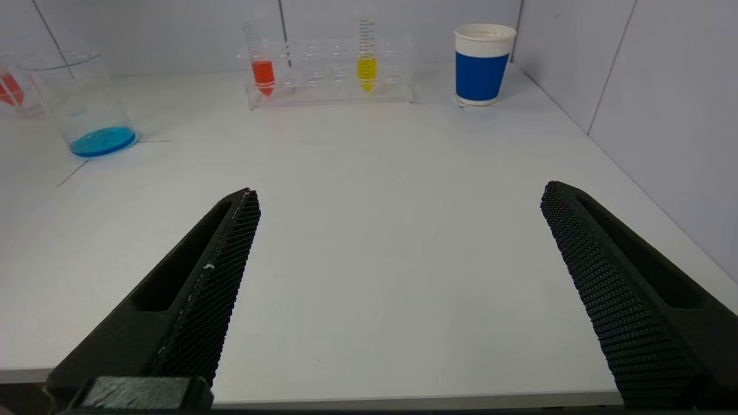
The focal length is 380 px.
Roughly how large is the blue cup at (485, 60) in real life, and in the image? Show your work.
True size: about 10.8 cm
Endpoints: (485, 23), (485, 105)
Apparent size = 105 - 23 = 82 px
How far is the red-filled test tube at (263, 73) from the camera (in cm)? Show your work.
True size: about 4.9 cm
Endpoints: (261, 60), (267, 96)
Apparent size = sqrt((267 - 261)^2 + (96 - 60)^2) = 36 px
Depth = focal length * true size / apparent size = 380 * 4.9 / 36 = 51.7 cm
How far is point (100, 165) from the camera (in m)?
0.427
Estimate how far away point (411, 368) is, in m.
0.222
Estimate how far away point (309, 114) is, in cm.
51.4
